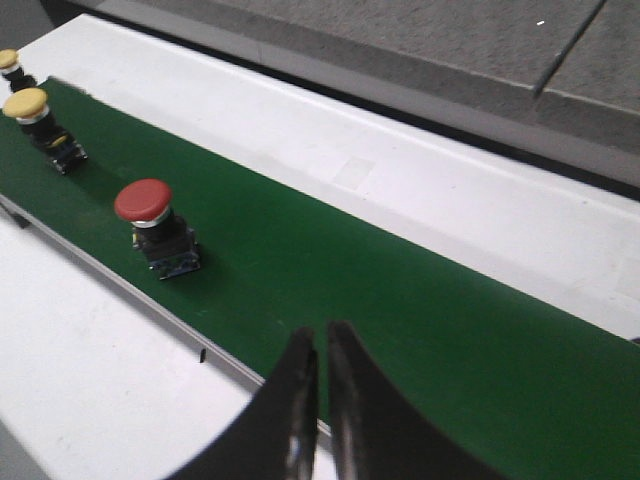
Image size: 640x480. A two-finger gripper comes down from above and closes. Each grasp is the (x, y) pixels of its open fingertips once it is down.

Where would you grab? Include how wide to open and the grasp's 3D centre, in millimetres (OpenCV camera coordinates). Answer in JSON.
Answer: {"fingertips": [[120, 247], [197, 206]], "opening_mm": 60, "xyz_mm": [-113, -1, 355]}

